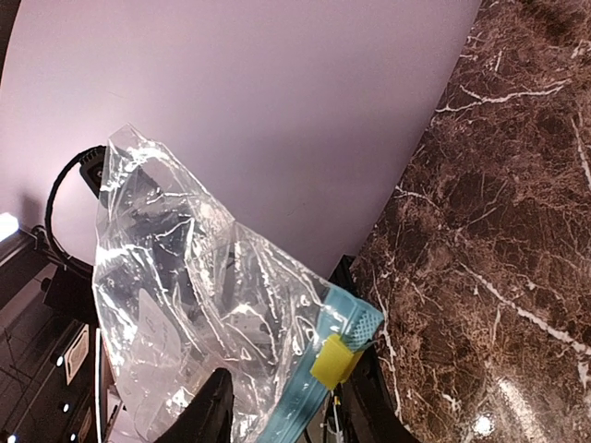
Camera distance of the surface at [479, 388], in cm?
Approximately 22.6 centimeters.
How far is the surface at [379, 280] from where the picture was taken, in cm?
The camera is 49.6 centimeters from the surface at [379, 280].
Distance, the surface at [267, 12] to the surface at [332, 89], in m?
approx 0.186 meters
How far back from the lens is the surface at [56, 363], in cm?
Estimated at 336.2 centimeters.
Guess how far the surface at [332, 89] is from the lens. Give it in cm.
Around 53.4 centimeters.
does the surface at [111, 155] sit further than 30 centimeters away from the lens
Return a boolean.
false
